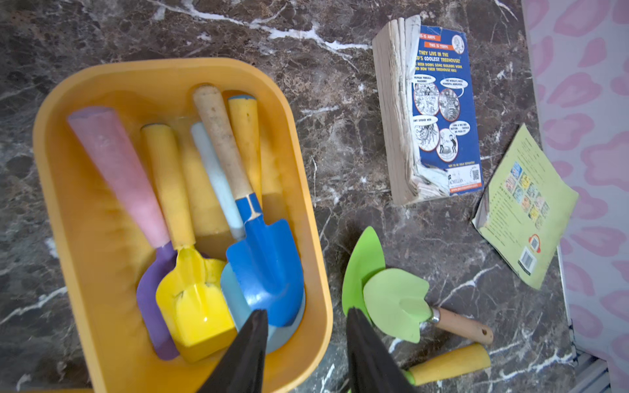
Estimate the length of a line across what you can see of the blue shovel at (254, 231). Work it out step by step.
Physical size ≈ 20.7 cm
Edges: (206, 85), (286, 325)
Size in the image = √((286 − 206)² + (325 − 85)²) = 253 px
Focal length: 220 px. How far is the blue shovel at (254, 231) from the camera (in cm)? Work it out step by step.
Depth = focal length × physical size ÷ size in the image = 220 × 20.7 ÷ 253 = 18.0 cm
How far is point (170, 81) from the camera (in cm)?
16.7
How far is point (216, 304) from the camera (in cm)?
19.3
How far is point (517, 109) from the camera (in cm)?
36.0
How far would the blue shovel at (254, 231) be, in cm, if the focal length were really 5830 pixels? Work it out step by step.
Depth = focal length × physical size ÷ size in the image = 5830 × 20.7 ÷ 253 = 477.0 cm
